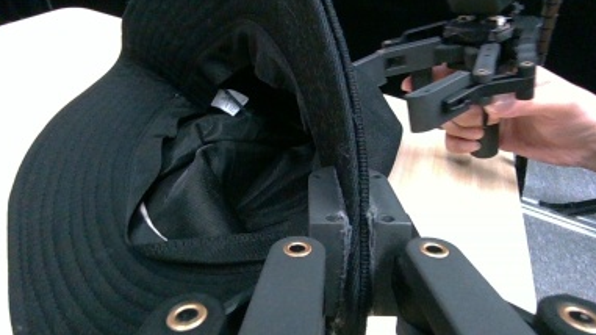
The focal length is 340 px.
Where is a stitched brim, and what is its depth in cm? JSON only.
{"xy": [351, 133], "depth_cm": 8.6}
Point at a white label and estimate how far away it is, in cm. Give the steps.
Pixel: (232, 100)
Edges: (216, 95), (244, 108)
Size in pixels = √((244 - 216)² + (108 - 95)²) = 31 px
Real size ≈ 2.6 cm
Distance from the camera = focal length × real size / size in pixels = 340 × 2.6 / 31 = 28.5 cm
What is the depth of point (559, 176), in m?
1.391
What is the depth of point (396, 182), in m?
0.296
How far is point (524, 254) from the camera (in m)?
0.254
